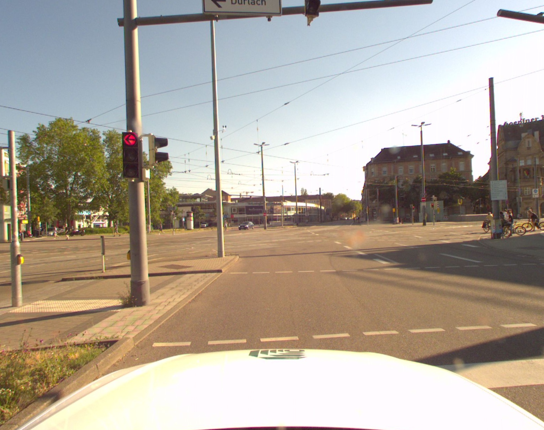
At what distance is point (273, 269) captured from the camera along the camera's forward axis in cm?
1080

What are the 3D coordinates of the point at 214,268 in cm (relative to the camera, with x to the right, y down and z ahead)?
(-178, 162, 1042)

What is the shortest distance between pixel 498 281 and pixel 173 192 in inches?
2985

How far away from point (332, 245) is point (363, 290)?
12.0 meters

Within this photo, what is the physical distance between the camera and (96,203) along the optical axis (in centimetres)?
6101

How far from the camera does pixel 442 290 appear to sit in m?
7.32

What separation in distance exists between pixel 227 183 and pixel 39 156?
155 ft

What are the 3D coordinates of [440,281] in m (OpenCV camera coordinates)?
(4.15, 1.62, 8.34)

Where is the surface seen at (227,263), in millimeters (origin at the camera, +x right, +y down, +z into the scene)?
(-1520, 1631, 11513)

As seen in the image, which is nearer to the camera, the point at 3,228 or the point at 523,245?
the point at 523,245

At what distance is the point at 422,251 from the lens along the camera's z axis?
15969mm

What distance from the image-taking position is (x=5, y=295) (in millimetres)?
8161

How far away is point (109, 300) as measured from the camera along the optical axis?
22.7 feet

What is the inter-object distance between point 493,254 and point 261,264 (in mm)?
10189

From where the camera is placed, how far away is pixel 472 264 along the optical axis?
11594 millimetres

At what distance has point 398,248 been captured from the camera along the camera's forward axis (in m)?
17.6

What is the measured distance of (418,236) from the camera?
85.8ft

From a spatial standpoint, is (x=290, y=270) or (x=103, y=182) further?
(x=103, y=182)

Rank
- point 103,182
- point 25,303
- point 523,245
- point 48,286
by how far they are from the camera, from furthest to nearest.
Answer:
1. point 103,182
2. point 523,245
3. point 48,286
4. point 25,303

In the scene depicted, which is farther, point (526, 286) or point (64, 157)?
point (64, 157)

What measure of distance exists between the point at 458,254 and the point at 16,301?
15320mm

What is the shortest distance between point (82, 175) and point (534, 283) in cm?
6152

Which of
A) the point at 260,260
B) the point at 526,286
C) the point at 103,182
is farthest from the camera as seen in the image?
the point at 103,182
